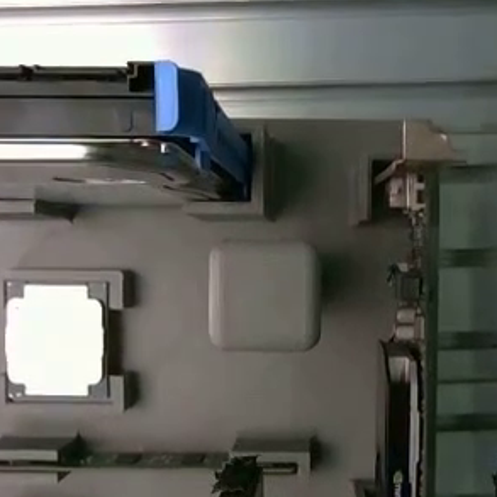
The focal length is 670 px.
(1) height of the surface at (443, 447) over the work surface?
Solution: 0.0 inches
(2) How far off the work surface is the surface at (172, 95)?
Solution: 6.4 inches
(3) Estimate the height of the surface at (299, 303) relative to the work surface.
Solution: 5.7 inches
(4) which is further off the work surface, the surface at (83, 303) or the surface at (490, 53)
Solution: The surface at (83, 303)
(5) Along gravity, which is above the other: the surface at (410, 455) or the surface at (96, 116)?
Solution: The surface at (96, 116)
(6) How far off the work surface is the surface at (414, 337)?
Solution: 3.0 inches
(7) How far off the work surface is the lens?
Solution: 12.5 inches
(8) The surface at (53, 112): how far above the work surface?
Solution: 6.1 inches
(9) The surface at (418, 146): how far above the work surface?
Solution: 4.9 inches
